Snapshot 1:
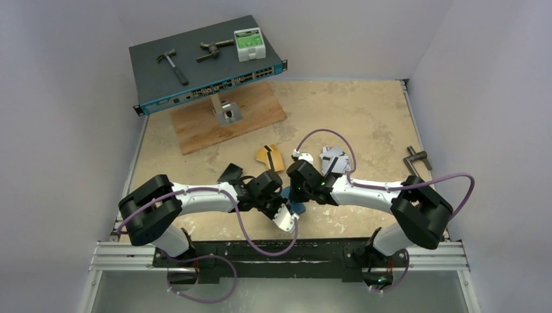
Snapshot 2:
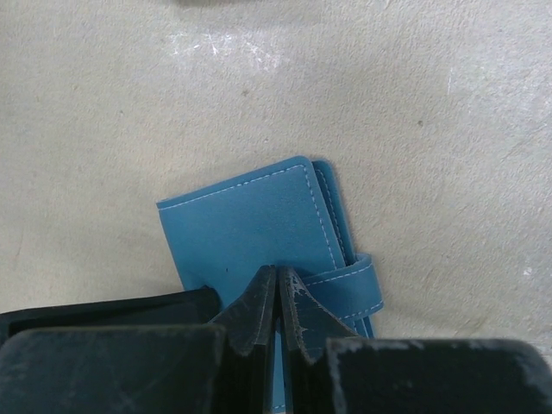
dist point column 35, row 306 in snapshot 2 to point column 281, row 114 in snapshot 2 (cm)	20
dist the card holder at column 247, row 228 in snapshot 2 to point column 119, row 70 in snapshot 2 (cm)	9
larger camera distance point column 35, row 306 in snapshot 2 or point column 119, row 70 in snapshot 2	point column 35, row 306 in snapshot 2
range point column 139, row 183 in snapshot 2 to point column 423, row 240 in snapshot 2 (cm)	13
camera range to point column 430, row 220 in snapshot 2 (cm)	14
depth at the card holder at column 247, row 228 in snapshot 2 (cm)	16
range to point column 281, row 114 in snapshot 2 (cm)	15
